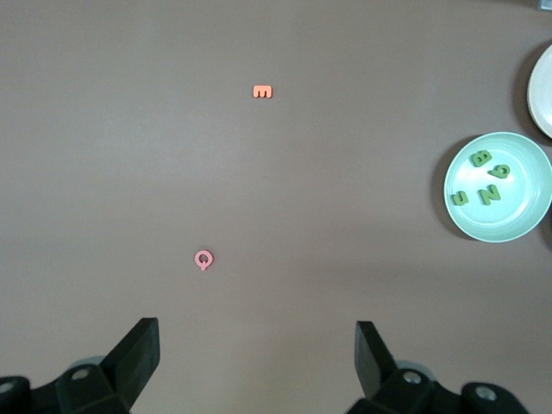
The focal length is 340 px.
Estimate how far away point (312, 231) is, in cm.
63.2
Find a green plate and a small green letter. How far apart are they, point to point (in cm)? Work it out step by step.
Green plate: pixel (498, 176), depth ≈ 61.3 cm
Small green letter: pixel (481, 157), depth ≈ 60.6 cm
Difference across the image ≈ 4.9 cm
Depth difference = 61.3 - 60.6 = 0.7 cm
Distance = √(difference across the image² + depth difference²) = √(4.9² + 0.7²) = 4.9 cm
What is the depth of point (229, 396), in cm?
66.4
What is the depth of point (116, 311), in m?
0.649
